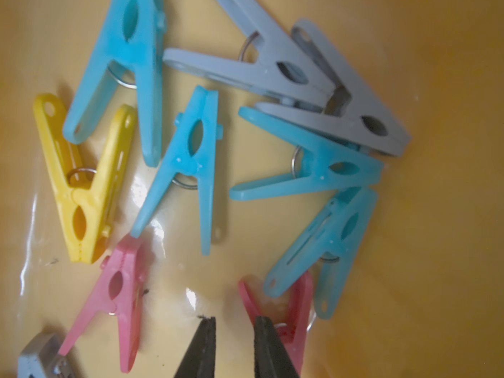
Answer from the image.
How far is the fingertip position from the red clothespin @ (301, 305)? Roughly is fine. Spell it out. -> thirty millimetres
